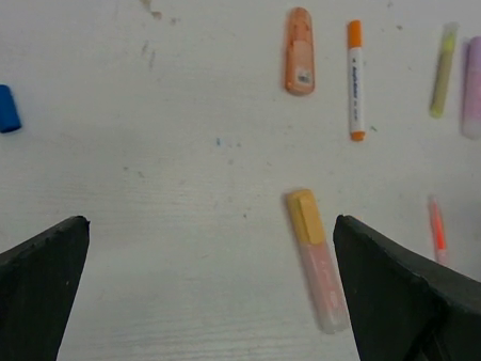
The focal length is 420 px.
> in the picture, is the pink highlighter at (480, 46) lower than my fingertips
nope
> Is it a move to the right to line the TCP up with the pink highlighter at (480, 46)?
yep
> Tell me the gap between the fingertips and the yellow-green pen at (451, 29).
17.3 inches
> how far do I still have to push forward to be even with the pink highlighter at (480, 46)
12.3 inches
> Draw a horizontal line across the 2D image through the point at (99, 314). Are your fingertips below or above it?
above
